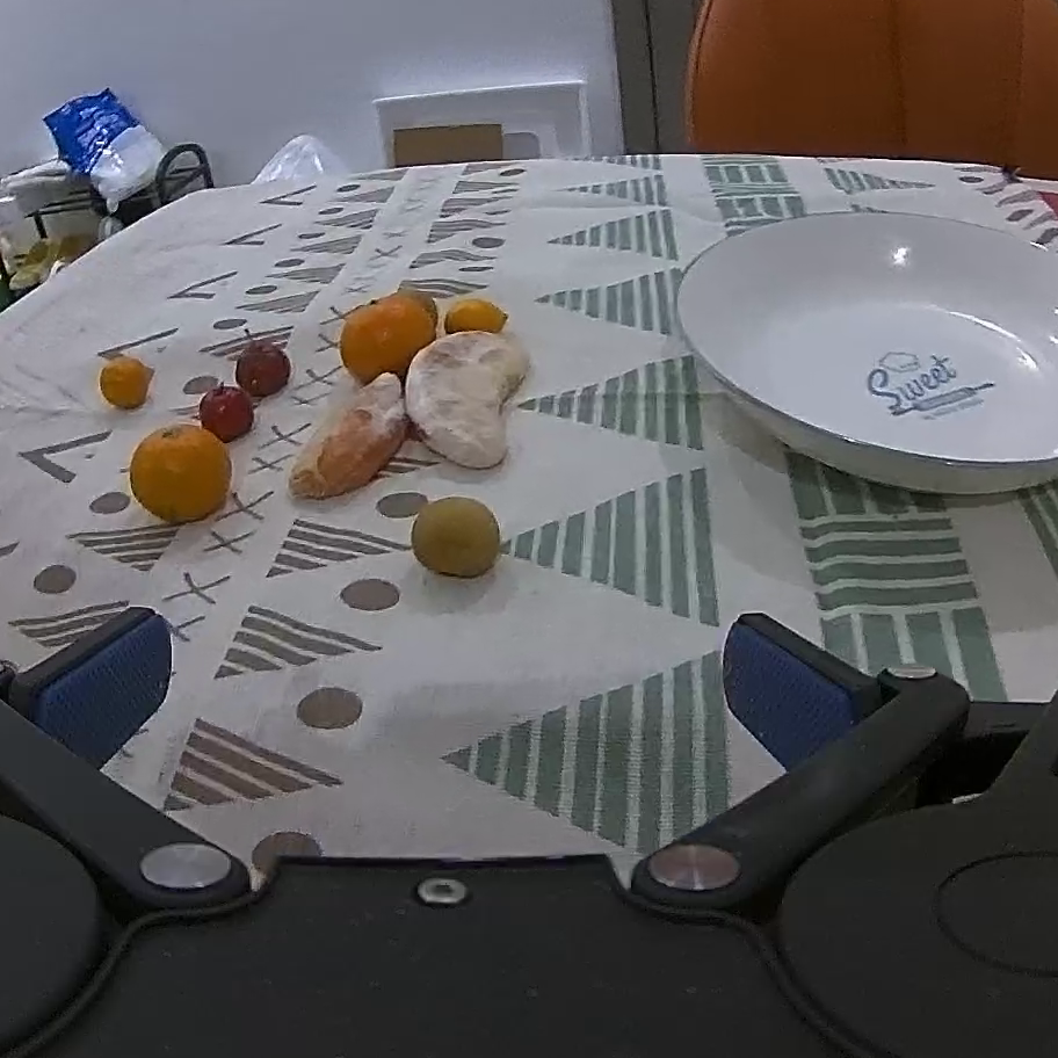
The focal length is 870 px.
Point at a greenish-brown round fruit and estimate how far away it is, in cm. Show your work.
Position in the image: (454, 535)
Edge pixels: (410, 538), (501, 538)
Span in the image = 501 − 410 = 91 px
Real span ≈ 3.0 cm
Depth = focal length × real span ÷ span in the image = 870 × 3.0 ÷ 91 = 28.7 cm
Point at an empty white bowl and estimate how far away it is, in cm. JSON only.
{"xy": [790, 292], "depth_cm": 37.6}
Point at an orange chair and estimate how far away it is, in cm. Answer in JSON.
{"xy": [899, 56], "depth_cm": 75.8}
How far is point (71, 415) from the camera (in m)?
0.414
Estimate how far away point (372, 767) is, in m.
0.218
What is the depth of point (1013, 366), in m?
0.317
